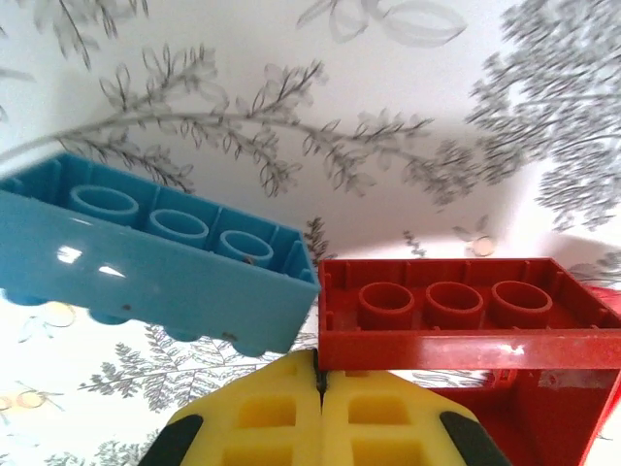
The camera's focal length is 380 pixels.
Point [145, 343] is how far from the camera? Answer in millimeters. Maybe 114 millimeters.
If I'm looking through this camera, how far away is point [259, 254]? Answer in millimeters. Maybe 85 millimeters.
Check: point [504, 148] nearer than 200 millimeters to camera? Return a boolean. true
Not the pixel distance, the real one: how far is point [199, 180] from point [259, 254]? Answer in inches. 1.1 inches or so.
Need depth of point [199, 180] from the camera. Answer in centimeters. 9.8 centimeters from the camera.
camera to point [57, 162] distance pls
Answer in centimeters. The camera is 8.1 centimeters from point [57, 162].
